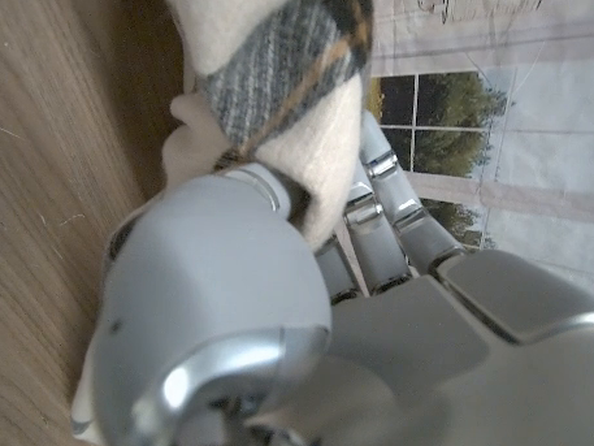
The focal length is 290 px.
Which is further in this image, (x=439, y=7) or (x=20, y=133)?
(x=439, y=7)

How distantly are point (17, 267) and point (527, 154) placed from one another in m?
0.583

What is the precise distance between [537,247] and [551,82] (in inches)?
8.92

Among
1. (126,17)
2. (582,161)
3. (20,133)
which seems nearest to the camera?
(20,133)

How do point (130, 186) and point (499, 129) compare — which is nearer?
point (130, 186)

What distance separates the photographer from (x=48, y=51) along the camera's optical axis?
23.5 centimetres

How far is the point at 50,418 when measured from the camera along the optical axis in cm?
27.7

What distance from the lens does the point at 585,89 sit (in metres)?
0.335

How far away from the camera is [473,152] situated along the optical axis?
1.441ft

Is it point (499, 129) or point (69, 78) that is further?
point (499, 129)

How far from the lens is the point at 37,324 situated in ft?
0.843

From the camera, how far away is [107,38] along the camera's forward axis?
26.3cm

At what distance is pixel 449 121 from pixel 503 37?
112 mm

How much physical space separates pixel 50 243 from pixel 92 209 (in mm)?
40

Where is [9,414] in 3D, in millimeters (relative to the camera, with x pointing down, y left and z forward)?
(147, 238, 253)

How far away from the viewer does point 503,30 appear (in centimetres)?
36.0

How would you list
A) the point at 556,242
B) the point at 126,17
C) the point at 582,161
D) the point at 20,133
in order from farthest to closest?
the point at 556,242 → the point at 582,161 → the point at 126,17 → the point at 20,133

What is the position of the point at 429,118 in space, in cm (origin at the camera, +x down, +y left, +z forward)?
(-15.4, -21.5, 45.9)

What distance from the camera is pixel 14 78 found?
224mm

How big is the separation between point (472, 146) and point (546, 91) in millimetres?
103

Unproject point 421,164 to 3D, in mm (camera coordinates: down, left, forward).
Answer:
(-94, -220, 498)

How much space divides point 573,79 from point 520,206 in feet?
0.538

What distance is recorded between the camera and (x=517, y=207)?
433 millimetres
